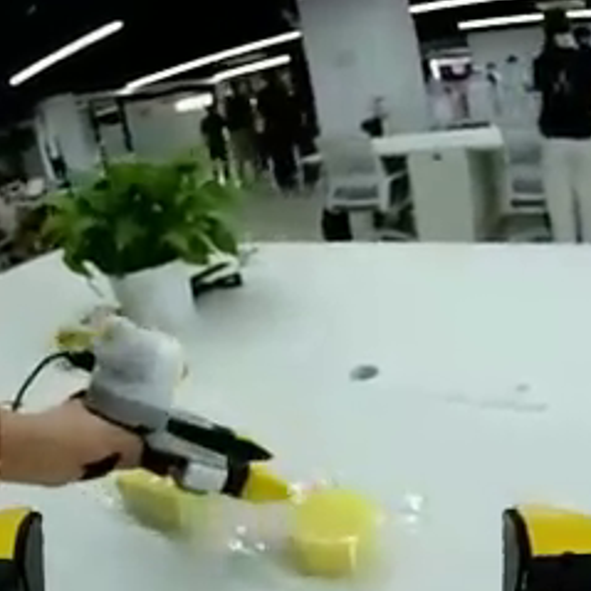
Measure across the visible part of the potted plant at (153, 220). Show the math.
Physical span ≈ 26.1 cm
Endpoints: (107, 276), (200, 164)
Apparent span = √((200 - 107)² + (276 - 164)²) = 146 px
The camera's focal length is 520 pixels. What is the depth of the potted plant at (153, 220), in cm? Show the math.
Distance from the camera = focal length · physical span / apparent span = 520 · 26.1 / 146 = 93.0 cm
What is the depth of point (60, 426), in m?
0.35
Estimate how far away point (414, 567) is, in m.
0.36
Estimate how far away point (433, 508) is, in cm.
42.0
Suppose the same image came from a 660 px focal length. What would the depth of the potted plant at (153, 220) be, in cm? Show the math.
Distance from the camera = focal length · physical span / apparent span = 660 · 26.1 / 146 = 118.0 cm
